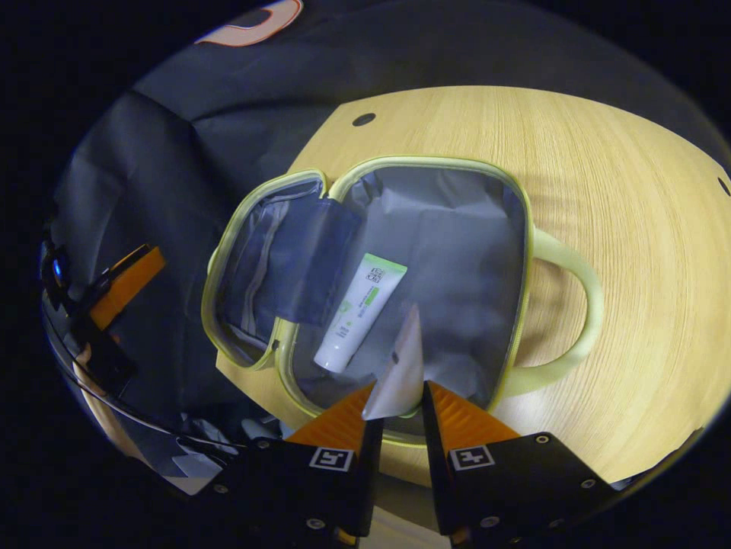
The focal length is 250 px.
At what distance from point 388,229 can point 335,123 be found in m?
0.408

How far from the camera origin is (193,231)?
31.17 inches

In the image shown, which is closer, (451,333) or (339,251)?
(451,333)

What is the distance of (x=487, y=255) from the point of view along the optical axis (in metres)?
0.233

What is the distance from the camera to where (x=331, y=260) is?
0.283 m

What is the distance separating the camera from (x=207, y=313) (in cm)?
32.7

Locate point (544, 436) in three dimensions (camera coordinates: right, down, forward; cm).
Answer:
(6.4, 6.9, 5.3)

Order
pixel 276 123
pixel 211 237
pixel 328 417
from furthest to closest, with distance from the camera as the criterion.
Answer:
pixel 211 237
pixel 276 123
pixel 328 417

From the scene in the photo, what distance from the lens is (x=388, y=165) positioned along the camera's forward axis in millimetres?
265

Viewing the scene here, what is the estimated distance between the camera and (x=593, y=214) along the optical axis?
18.7 centimetres

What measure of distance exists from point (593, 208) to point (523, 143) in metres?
0.151

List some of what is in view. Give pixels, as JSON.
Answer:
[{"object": "wooden table", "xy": [654, 252]}, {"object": "suitcase", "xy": [517, 252]}, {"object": "black cloth wall", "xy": [159, 160]}]

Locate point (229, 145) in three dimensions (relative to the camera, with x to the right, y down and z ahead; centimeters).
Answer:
(-42.3, -43.7, 55.6)

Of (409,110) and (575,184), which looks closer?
(575,184)

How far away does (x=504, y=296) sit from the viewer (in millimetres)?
210

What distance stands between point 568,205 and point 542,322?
164 mm

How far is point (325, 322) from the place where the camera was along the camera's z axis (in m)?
0.279

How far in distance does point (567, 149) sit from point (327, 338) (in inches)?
17.44
